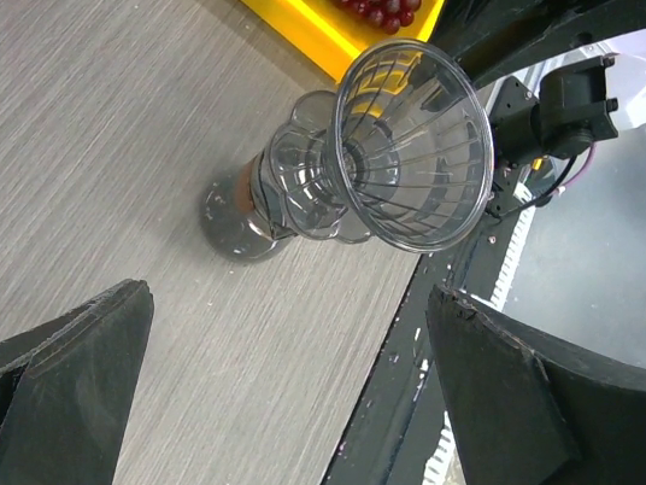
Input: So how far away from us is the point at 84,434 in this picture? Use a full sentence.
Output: Relative to the camera, the point at 84,434 sits at a depth of 0.100 metres.
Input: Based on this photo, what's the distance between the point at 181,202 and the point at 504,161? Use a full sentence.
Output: Going straight from the point at 181,202 to the point at 504,161 covers 0.399 metres.
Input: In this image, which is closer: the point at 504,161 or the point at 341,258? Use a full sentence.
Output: Between the point at 504,161 and the point at 341,258, the one closer to the camera is the point at 341,258.
